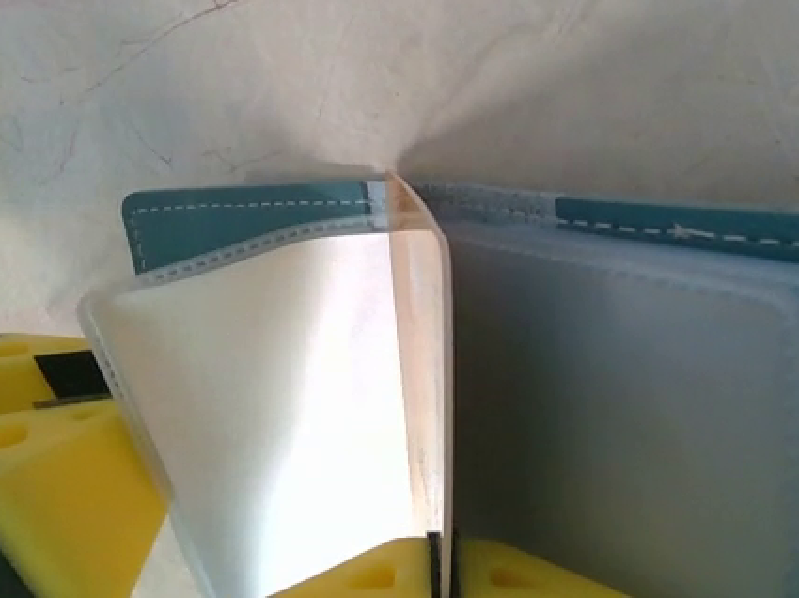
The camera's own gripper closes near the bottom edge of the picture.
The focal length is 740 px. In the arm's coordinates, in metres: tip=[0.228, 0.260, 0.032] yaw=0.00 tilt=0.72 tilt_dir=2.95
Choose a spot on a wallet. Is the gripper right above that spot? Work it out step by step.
Wallet: at (762, 420)
Where the gripper would land: (527, 511)
Error right in the image: about 0.031 m
Error up in the image: about 0.027 m
Image right, in the arm's axes = (cos(yaw), sin(yaw)) = (cos(0.00), sin(0.00)) = (1.000, 0.000)
Image up, in the arm's axes = (-sin(yaw), cos(yaw)) = (0.000, 1.000)
Move = error right * image right + error up * image up = 0.031 * (1.000, 0.000) + 0.027 * (0.000, 1.000) = (0.031, 0.027) m
Target = tip + move = (0.228, 0.260) + (0.031, 0.027) = (0.259, 0.287) m
Distance to move = sqrt(0.031^2 + 0.027^2) = 0.041 m
Lined up (within 0.02 m)? 0.041 >= 0.02, so no
